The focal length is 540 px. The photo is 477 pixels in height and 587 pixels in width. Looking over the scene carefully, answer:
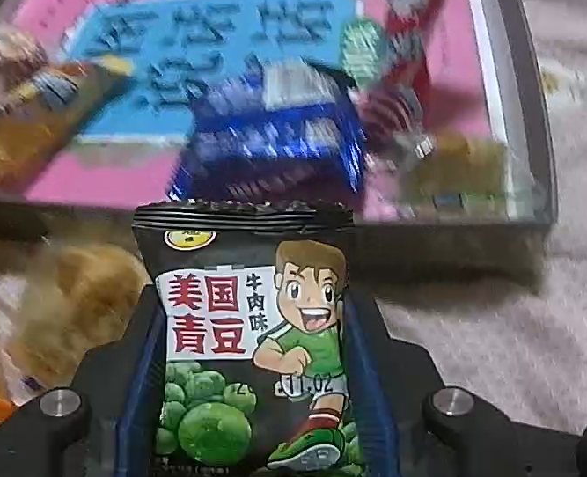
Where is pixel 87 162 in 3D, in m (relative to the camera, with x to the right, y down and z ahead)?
(-0.092, -0.032, 0.227)

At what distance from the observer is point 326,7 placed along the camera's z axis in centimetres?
26.2

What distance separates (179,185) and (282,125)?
4.3cm

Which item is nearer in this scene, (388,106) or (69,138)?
(388,106)

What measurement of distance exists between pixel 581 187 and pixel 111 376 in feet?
0.569

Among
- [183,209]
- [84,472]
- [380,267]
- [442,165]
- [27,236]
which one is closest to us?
[84,472]

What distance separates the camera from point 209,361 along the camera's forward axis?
0.102 meters

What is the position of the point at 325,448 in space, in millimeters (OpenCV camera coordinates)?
(7, 42, 101)

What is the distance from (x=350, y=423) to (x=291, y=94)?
0.128 meters

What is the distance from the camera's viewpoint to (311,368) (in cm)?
10.5

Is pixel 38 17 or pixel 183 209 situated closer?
pixel 183 209

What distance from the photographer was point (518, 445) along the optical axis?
7.1cm

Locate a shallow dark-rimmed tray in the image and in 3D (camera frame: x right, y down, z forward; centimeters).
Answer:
(520,36), at (9.4, -7.9, 19.6)

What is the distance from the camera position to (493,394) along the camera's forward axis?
15.2cm

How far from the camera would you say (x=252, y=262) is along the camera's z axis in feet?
0.370

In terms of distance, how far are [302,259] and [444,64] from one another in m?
0.152

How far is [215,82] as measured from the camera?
242 mm

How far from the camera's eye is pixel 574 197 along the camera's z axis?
0.181 m
